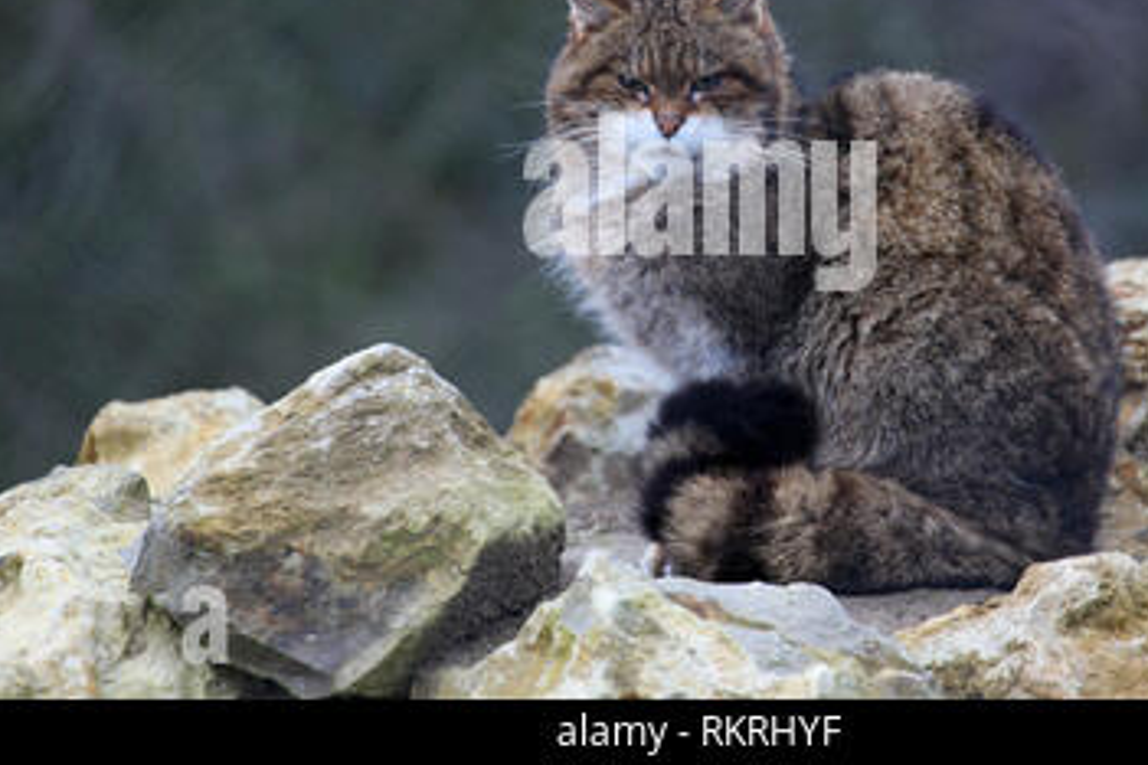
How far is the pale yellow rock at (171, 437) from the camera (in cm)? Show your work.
Edges: (77, 461), (264, 403)
True size ≈ 39.4 cm
Apparent size = √((264 − 77)² + (461 − 403)²) = 196 px
Focal length ≈ 1890 px
Distance from the camera = focal length × true size ÷ apparent size = 1890 × 39.4 ÷ 196 = 379.9 cm
